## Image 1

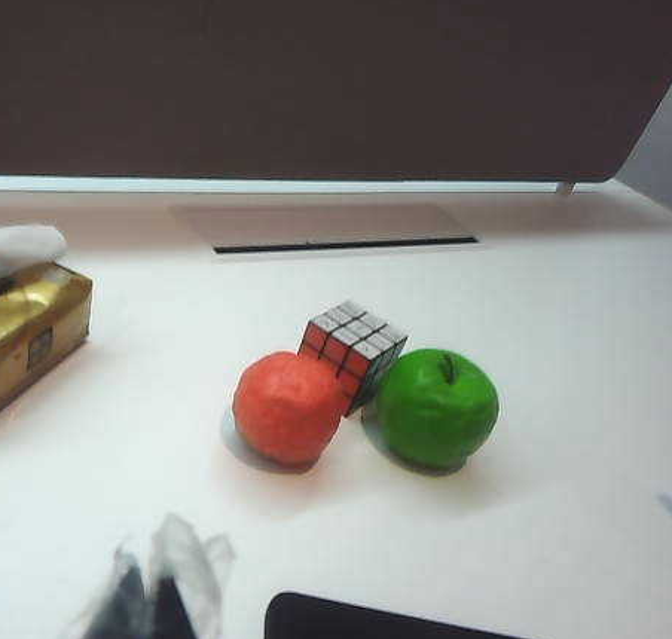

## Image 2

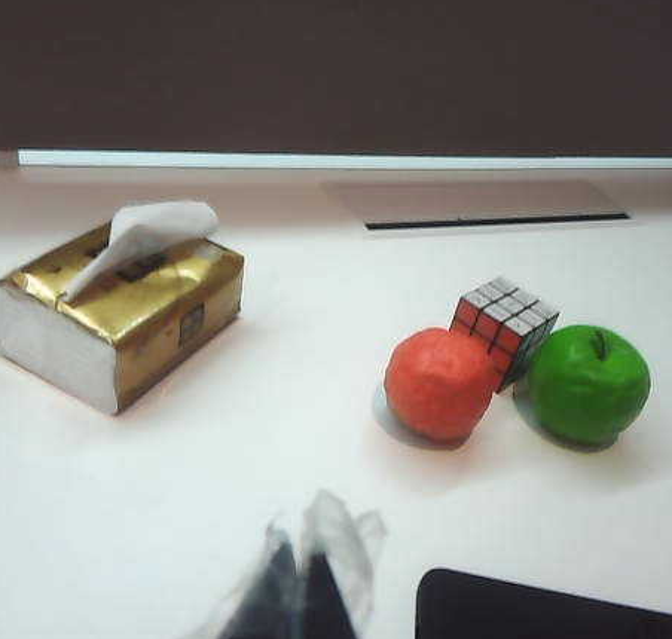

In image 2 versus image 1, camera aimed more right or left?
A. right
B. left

B

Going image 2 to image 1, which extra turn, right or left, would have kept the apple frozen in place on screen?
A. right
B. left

B

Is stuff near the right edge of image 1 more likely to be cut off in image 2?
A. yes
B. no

A

